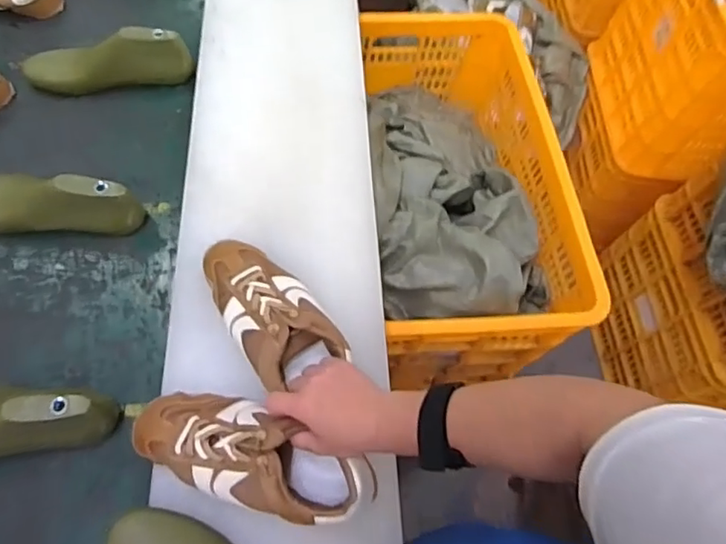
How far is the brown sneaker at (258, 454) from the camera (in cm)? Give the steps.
Edge pixels: (149, 403), (351, 513)
Physical size across the line of sight: about 21.9 cm
Size in the image = sqrt((351 - 149)^2 + (513 - 403)^2) = 230 px
Focal length: about 570 px
Depth = focal length * physical size / size in the image = 570 * 21.9 / 230 = 54.3 cm
